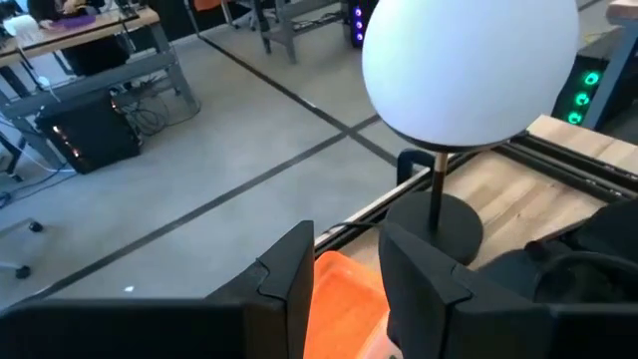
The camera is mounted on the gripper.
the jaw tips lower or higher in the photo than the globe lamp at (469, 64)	Lower.
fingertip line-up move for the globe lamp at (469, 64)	Right by 116 mm; up by 57 mm.
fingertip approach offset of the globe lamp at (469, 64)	198 mm.
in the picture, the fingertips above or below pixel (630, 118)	Below.
